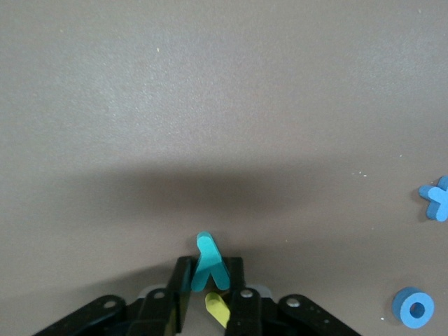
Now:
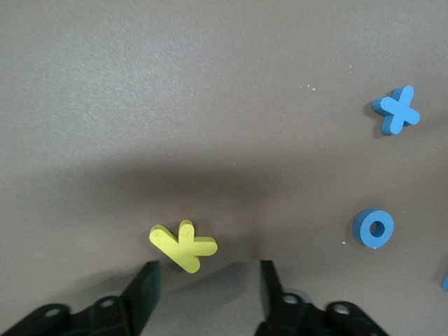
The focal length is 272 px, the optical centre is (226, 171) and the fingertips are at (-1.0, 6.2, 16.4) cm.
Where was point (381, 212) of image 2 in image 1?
[422, 294]
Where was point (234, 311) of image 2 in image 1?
out of view
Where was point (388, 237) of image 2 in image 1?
[428, 319]
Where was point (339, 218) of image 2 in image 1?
[378, 294]
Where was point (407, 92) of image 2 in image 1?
out of view
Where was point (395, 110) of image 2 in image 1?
[441, 199]
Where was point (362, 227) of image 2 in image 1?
[403, 307]
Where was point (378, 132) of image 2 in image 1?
[422, 216]
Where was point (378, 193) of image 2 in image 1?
[419, 274]
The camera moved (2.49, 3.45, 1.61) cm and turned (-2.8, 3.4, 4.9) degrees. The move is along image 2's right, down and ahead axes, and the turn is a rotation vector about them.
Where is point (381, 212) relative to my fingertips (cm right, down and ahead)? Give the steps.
In image 1: (422, 294)
Lens distortion: small
Corrected for the turn = (422, 294) rotated by (2.8, -3.4, -4.9) degrees = (404, 258)
Disparity in y = 258 - 212 = 46 px
Pixels from centre = 258 - 171 = 87 px
Depth = (focal length * move down - pixels from centre * move ahead) / disparity = (272 * 3.45 - 87 * 1.61) / 46 = (938.4 - 140.07) / 46 = 798.33 / 46 = 17.4 cm
Right of the camera ≈ 10.1 cm
Down from the camera ≈ 2.7 cm
From the fingertips = (right, down, depth) - fingertips = (10.1, 2.7, 17.4) - (-1.0, 6.2, 16.4) = (11.1, -3.5, 1.0) cm
Between the fingers? no
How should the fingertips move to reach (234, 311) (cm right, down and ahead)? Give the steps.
In image 1: out of view, so can't triangulate
Estimated depth ≈ 16.3 cm
Right of the camera = (x - centre x) * depth / focal length = (234 - 226) * 16.3 / 272 = 0.5 cm
Down from the camera = (y - centre y) * depth / focal length = (311 - 171) * 16.3 / 272 = 8.4 cm
From the fingertips = (right, down, depth) - fingertips = (0.5, 8.4, 16.3) - (-1.0, 6.2, 16.4) = (1.5, 2.2, -0.1) cm
Between the fingers? no
